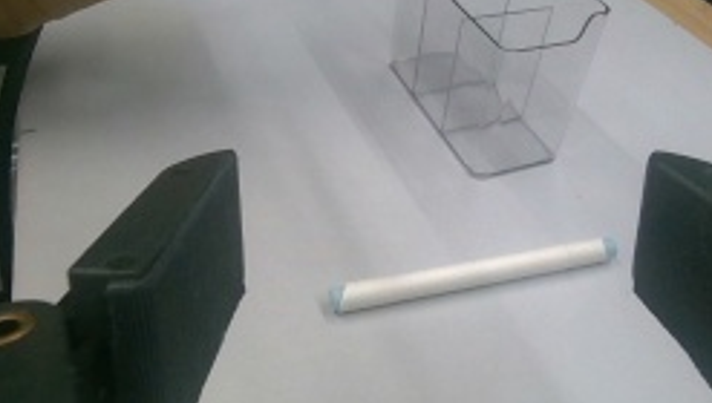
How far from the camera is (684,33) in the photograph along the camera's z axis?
501mm

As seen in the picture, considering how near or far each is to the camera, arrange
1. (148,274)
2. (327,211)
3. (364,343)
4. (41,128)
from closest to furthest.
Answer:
1. (148,274)
2. (364,343)
3. (327,211)
4. (41,128)

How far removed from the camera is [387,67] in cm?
43.2

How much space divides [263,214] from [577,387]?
16.9cm

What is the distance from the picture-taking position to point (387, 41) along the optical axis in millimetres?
456

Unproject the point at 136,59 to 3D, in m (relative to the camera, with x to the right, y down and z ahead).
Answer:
(-0.145, -0.095, 0.413)

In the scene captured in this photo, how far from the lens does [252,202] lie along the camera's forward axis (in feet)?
1.087

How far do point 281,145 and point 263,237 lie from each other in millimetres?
71

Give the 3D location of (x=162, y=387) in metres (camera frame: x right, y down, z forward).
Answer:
(-0.021, 0.020, 0.071)

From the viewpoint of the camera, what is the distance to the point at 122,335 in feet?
0.221

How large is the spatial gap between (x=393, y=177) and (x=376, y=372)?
0.122m

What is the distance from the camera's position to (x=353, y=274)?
11.93 inches

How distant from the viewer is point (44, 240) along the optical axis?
0.992 ft

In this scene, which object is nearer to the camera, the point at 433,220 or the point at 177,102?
the point at 433,220

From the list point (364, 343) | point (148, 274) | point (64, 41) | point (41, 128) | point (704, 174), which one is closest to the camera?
point (148, 274)

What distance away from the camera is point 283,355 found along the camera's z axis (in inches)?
10.64

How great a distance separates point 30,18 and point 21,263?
0.136m

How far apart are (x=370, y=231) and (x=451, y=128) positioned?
0.087 meters

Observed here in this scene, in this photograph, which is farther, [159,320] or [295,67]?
[295,67]

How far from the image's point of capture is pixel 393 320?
11.28 inches

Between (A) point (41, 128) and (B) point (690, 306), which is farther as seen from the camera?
(A) point (41, 128)

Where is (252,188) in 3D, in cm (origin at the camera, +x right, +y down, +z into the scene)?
(-5.6, -0.7, 33.8)

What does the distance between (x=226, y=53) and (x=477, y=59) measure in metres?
0.189
